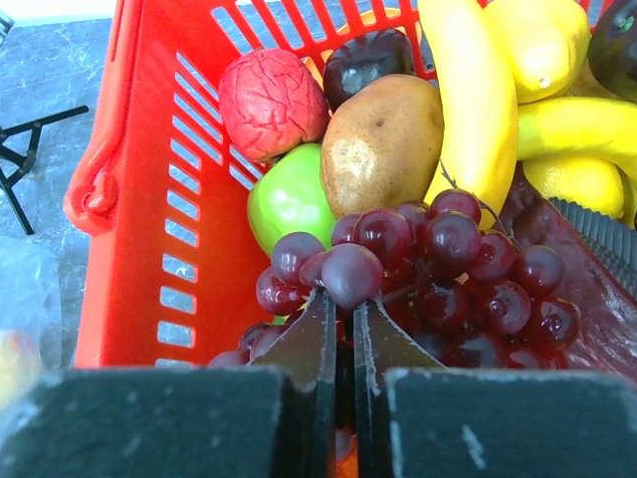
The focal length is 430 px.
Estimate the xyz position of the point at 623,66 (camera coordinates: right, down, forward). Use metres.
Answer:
(0.151, -0.086, 0.200)

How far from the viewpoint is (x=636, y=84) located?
202 mm

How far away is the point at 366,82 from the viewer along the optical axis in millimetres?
245

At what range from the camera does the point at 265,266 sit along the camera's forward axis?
0.275 m

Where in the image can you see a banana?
[475, 90]

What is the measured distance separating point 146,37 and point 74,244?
0.380 metres

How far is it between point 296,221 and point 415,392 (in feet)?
0.677

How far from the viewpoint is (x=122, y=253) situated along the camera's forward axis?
17.9 centimetres

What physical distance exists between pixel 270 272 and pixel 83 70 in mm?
645

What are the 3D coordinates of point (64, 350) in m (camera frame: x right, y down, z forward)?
(-0.270, 0.118, 0.477)

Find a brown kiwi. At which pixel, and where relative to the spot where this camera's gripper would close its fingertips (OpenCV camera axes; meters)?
(380,139), offset (0.018, -0.061, 0.041)

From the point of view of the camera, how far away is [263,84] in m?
0.242

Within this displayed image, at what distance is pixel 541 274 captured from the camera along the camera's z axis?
15.4 cm

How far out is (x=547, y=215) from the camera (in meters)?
0.207

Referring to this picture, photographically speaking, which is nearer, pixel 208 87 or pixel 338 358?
pixel 338 358

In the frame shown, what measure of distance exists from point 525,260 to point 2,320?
0.509 meters

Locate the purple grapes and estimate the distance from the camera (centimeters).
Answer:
(450, 269), 14.6 centimeters

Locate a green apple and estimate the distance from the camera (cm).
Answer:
(286, 199), 23.9 cm

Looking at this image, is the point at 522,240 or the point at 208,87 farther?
the point at 208,87

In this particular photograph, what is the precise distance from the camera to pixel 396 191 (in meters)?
0.193

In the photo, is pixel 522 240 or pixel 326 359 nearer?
pixel 326 359
